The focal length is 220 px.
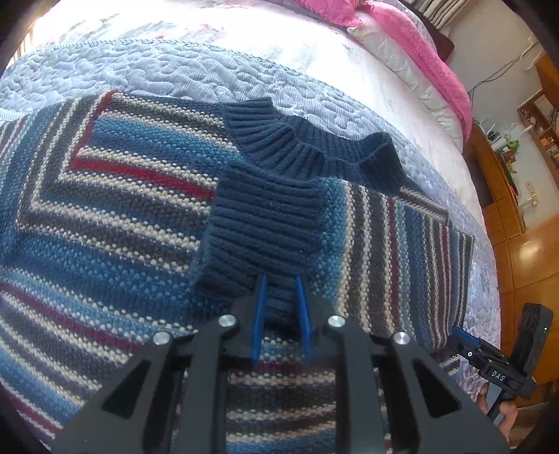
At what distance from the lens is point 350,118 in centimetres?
22.7

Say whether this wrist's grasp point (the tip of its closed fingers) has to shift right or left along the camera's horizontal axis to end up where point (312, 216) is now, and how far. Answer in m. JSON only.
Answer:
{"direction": "right", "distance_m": 0.022}

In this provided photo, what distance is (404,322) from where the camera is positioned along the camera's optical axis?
14.5 centimetres

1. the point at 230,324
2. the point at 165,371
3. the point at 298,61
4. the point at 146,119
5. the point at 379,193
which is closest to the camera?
the point at 165,371

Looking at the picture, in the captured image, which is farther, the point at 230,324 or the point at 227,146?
the point at 227,146

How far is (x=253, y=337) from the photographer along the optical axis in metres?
0.074

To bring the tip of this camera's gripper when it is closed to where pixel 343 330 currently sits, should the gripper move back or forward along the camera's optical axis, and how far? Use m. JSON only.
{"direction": "back", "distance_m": 0.058}

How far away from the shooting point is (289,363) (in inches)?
4.31

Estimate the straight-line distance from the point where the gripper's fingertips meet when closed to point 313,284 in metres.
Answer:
0.021

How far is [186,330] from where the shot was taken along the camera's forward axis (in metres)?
0.097

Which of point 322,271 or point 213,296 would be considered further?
point 322,271

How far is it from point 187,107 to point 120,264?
0.428 feet

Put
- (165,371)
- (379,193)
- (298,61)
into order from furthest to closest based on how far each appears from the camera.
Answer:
(298,61), (379,193), (165,371)

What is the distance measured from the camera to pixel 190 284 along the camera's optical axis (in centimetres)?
10.8

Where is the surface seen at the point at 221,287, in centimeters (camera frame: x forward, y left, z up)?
(11.0, 3.2, -3.1)

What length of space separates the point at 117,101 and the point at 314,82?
0.230 meters

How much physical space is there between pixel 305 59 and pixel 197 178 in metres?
0.265

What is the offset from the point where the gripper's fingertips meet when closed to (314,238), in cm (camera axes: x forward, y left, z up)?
(1.2, -2.3, 2.9)

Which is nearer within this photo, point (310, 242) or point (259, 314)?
point (259, 314)

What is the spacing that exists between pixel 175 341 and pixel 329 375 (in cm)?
9.8

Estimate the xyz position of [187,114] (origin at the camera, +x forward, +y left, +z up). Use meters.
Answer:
(0.143, 0.075, 0.093)

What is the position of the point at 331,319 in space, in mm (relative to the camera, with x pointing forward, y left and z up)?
(80, -21, -36)

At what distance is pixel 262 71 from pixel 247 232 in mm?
204

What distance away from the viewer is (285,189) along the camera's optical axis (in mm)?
146

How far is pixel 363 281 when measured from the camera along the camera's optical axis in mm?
146

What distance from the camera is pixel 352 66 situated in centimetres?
31.9

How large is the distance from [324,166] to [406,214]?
0.318ft
